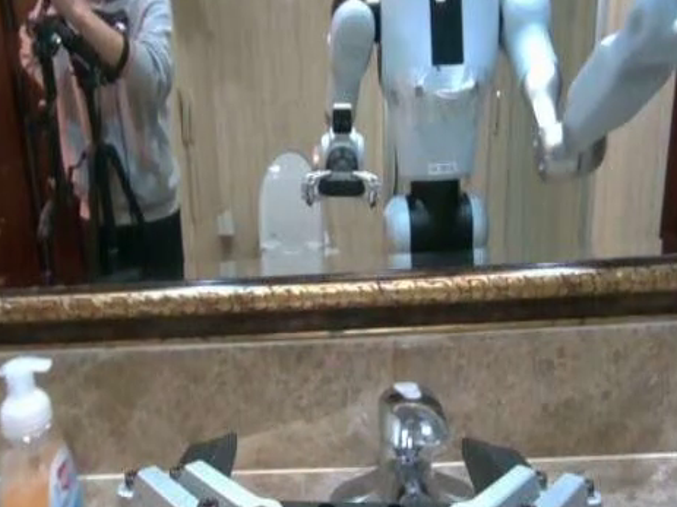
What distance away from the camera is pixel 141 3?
1.467 meters

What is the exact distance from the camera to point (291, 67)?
2.704 m

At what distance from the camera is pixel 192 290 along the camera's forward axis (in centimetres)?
49.3

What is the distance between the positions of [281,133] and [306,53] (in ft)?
1.186

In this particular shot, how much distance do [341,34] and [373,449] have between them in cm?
72.5

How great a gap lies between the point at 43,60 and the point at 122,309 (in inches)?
47.40

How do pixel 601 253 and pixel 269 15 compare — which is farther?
pixel 269 15

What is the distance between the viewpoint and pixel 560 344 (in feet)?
1.652

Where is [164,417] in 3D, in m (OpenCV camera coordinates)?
(-0.198, 0.139, 0.520)

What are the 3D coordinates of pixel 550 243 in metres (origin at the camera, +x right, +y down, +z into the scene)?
(1.058, -0.037, 2.381)

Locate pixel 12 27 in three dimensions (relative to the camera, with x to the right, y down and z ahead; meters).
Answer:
(-1.141, -0.592, 1.641)

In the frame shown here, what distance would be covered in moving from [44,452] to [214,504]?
0.392 meters

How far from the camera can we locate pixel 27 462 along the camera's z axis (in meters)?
0.408

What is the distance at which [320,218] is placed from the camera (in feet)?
8.079

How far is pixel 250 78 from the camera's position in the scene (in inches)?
106.56

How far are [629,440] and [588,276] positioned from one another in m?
0.155

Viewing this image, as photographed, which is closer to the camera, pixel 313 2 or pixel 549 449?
pixel 549 449

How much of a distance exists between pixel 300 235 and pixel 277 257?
0.500ft

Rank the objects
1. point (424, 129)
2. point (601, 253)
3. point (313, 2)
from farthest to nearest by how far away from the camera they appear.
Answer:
point (313, 2) → point (601, 253) → point (424, 129)

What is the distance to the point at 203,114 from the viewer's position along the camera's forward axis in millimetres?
2729

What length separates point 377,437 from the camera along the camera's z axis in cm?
52.0

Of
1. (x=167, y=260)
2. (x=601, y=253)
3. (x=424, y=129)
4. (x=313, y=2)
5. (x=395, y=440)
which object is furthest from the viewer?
(x=313, y=2)

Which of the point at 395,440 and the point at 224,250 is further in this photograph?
the point at 224,250
